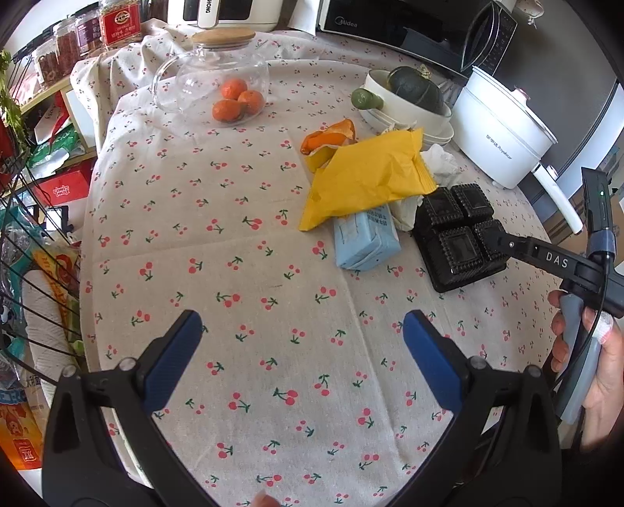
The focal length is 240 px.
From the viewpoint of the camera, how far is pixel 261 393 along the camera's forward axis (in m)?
0.147

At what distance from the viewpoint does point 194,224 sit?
0.203 m

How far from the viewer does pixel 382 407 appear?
0.151 m

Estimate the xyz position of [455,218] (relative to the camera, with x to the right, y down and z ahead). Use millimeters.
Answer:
(157, -28, 207)

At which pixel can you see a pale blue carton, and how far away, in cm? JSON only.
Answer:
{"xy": [364, 241], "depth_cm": 17.0}

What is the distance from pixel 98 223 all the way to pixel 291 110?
0.984 feet

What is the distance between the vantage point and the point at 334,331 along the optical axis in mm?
179

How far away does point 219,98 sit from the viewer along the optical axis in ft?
0.864

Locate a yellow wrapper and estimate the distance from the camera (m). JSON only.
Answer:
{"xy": [370, 179], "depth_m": 0.162}

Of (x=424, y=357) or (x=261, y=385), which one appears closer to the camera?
(x=424, y=357)

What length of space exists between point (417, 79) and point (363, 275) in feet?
0.983

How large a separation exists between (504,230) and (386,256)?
16.1cm

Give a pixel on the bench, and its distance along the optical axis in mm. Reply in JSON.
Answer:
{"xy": [218, 241], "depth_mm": 200}

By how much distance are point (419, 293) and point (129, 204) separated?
306 millimetres

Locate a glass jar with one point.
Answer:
(218, 82)

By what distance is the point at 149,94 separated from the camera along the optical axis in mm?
288

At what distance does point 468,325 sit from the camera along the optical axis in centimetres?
19.8

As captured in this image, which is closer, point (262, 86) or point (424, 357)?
point (424, 357)

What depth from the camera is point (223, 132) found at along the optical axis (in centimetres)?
27.5

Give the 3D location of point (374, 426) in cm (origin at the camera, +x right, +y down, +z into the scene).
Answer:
(5.7, 14.3, 14.2)
